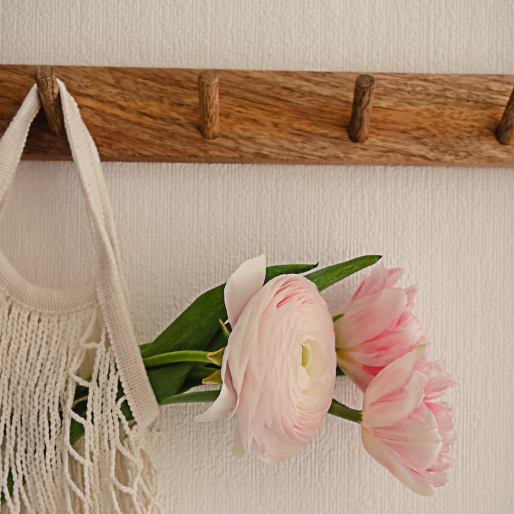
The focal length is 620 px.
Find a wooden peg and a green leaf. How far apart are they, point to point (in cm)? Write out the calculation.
Wooden peg: pixel (50, 99), depth ≈ 33.3 cm
Green leaf: pixel (205, 318), depth ≈ 32.3 cm
Difference across the image ≈ 14.5 cm
Depth difference = 33.3 − 32.3 = 1.0 cm
Distance = √(difference across the image² + depth difference²) = √(14.5² + 1.0²) = 14.5 cm
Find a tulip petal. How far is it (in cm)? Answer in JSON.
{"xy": [394, 391], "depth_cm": 30.0}
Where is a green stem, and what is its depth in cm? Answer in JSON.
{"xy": [176, 358], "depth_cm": 31.4}
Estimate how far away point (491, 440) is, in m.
0.376
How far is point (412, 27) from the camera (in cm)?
38.8
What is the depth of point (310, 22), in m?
0.386
